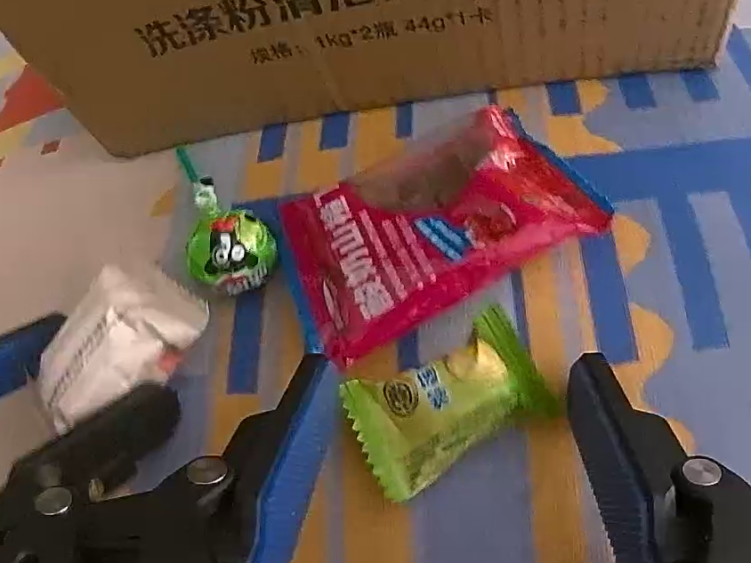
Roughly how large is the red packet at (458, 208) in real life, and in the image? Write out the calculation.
Real span ≈ 7.6 cm
Edge pixels: (302, 291), (557, 157)
Span in pixels = √((557 − 302)² + (291 − 157)²) = 288 px
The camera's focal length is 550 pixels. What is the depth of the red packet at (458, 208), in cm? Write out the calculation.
Depth = focal length × real span / span in pixels = 550 × 7.6 / 288 = 14.5 cm
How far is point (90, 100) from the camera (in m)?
0.158
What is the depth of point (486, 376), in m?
0.116
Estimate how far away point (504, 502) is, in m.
0.113
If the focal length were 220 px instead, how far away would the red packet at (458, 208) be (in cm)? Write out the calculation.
Depth = focal length × real span / span in pixels = 220 × 7.6 / 288 = 5.8 cm
